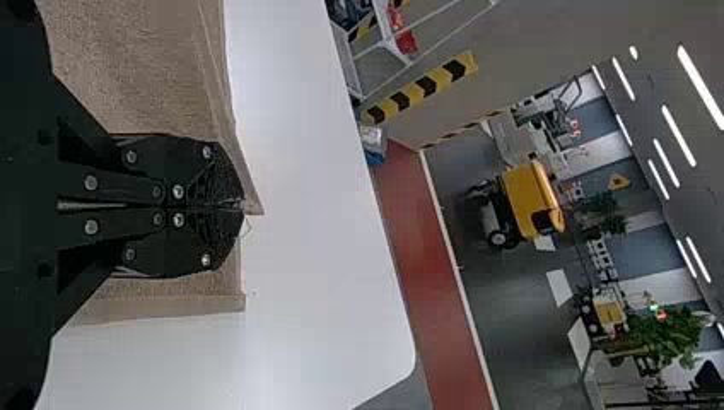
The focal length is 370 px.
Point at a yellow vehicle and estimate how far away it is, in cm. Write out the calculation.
Pixel: (516, 200)
Edges: (502, 175), (530, 239)
Size in the image = √((530 - 502)² + (239 - 175)²) = 70 px
Real size ≈ 72.3 cm
Depth = focal length · real size / size in the image = 370 · 72.3 / 70 = 382.2 cm
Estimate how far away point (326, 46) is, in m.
0.66
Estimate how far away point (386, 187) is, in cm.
247.4
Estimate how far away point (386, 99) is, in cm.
235.4
